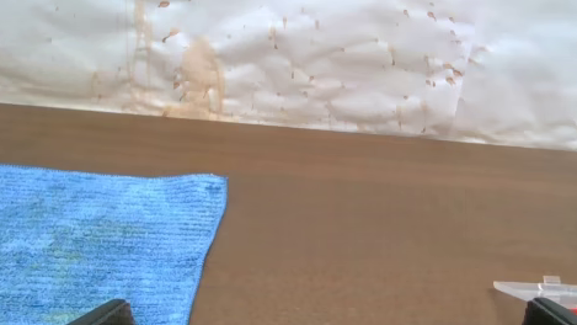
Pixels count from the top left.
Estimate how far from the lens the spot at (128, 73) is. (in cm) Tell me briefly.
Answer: Measured from the camera, the spot at (128, 73) is 59 cm away.
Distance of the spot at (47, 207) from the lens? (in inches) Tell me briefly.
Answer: Relative to the camera, the spot at (47, 207) sits at a depth of 16 in.
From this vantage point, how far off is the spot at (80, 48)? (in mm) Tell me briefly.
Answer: From the lens, the spot at (80, 48) is about 576 mm away.
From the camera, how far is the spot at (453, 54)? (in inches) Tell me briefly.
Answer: The range from the camera to the spot at (453, 54) is 23 in.
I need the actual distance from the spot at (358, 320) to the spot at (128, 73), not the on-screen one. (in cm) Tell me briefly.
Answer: Straight-line distance, the spot at (358, 320) to the spot at (128, 73): 47 cm.
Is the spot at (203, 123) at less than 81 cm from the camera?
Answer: yes
